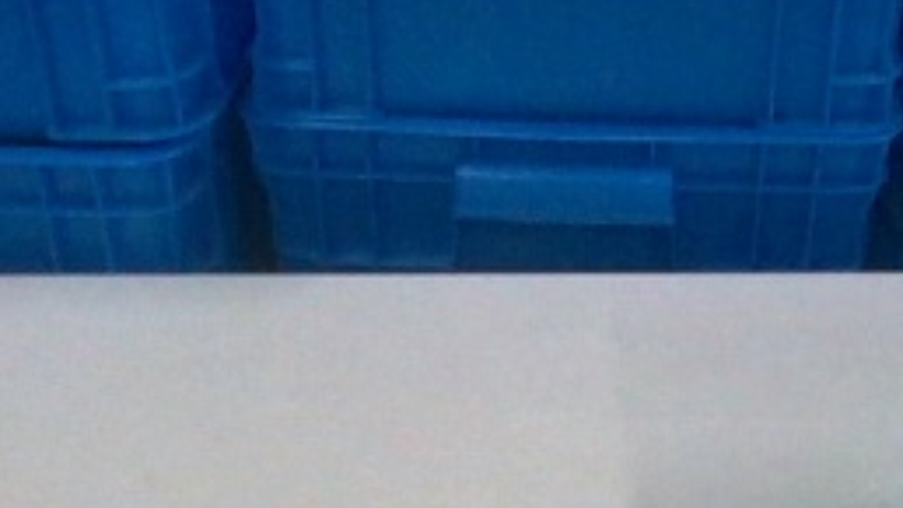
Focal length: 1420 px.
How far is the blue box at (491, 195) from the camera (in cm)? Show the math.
Real size ~ 28.9 cm
Opposite edges: (268, 187), (869, 210)
Size in pixels = sqrt((869 - 268)**2 + (210 - 187)**2) = 601 px
Distance = focal length * real size / size in pixels = 1420 * 28.9 / 601 = 68.3 cm
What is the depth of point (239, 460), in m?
0.523
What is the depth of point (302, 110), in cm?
66.3
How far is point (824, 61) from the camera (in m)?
0.643
